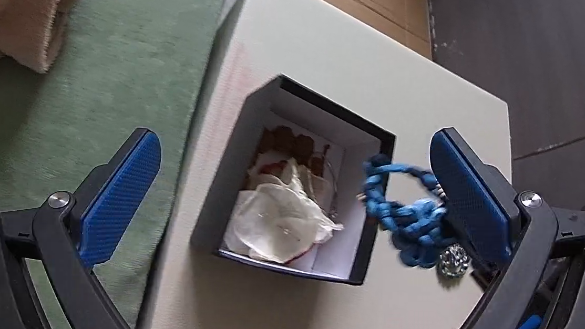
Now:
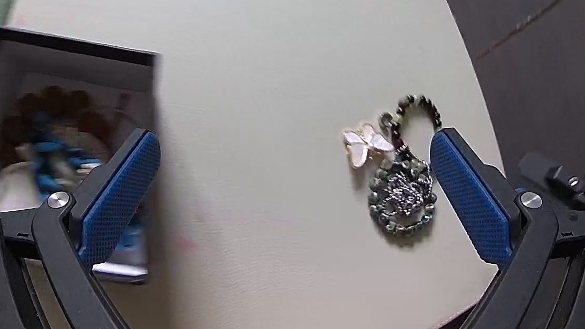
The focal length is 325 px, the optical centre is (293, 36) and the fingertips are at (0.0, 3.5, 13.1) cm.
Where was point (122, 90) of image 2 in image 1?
[327, 141]
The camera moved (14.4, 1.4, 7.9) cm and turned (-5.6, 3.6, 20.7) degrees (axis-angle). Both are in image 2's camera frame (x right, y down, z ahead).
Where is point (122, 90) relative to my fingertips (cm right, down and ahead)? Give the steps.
Match in image 1: (327, 141)
Lens distortion: too large to triangulate
Depth by eye ≈ 18.2 cm
Right of the camera ≈ -10.8 cm
Down from the camera ≈ 3.4 cm
From the fingertips = (right, down, depth) - fingertips = (-10.8, 3.4, 18.2) - (0.0, 3.5, 13.1) = (-10.8, -0.1, 5.1) cm
Between the fingers? no
